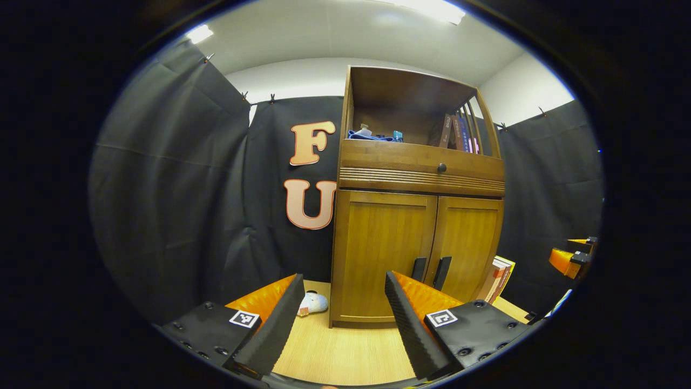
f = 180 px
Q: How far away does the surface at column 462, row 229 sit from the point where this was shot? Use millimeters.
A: About 426 mm
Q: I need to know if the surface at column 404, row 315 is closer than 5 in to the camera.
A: Yep
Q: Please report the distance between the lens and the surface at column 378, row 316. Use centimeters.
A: About 45.2 cm
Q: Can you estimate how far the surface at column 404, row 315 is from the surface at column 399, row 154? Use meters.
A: About 0.445 m
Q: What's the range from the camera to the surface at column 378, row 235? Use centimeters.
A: About 45.2 cm
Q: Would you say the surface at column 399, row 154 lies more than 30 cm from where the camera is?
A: Yep
